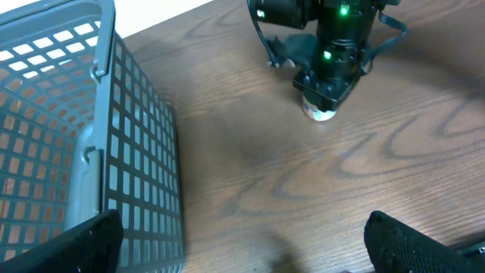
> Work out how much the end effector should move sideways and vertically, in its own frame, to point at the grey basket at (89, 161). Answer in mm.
Left by 133 mm, down by 40 mm.
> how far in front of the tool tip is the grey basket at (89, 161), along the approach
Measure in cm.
About 10.9 cm.
